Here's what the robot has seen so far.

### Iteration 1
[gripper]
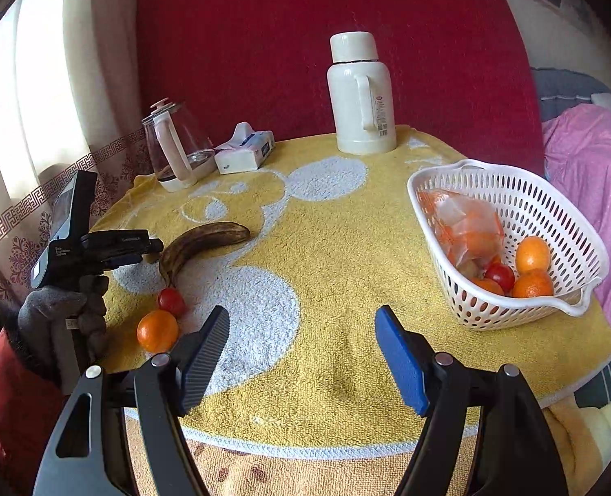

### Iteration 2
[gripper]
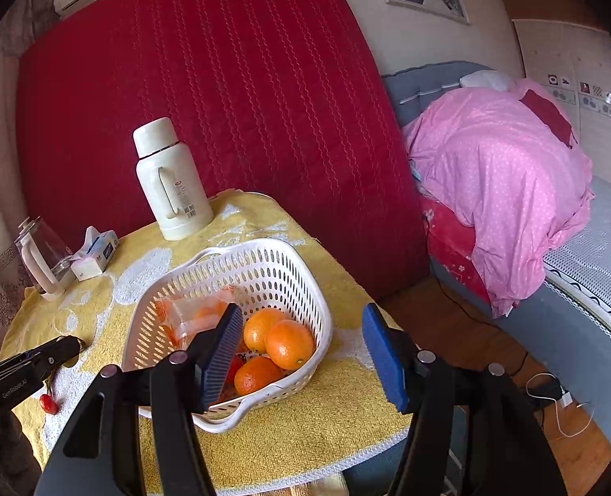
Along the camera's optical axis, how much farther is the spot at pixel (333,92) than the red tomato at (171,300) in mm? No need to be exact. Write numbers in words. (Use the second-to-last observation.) One hundred ninety-seven millimetres
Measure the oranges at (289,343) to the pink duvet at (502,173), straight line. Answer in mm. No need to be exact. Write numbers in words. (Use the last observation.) Eight hundred ninety-four millimetres
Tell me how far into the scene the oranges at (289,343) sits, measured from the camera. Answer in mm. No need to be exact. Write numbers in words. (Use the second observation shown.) One hundred seventy millimetres
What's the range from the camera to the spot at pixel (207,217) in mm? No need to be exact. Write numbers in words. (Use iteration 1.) Three hundred sixty-one millimetres
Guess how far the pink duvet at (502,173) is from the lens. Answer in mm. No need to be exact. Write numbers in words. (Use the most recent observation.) Six hundred thirty-nine millimetres
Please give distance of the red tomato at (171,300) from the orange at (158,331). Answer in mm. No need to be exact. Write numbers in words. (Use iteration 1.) Forty millimetres
